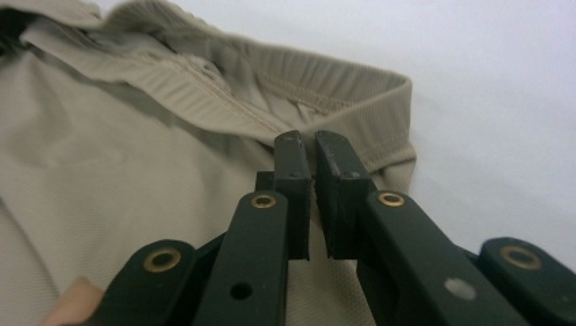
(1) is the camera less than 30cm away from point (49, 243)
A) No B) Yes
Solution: B) Yes
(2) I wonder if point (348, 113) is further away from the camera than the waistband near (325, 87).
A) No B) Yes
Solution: A) No
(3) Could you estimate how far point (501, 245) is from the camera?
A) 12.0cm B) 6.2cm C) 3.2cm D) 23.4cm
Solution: B) 6.2cm
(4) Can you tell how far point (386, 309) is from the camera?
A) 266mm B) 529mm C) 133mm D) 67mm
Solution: D) 67mm
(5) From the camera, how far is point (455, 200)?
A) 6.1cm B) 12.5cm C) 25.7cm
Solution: B) 12.5cm
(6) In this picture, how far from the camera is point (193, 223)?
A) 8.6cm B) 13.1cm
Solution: B) 13.1cm
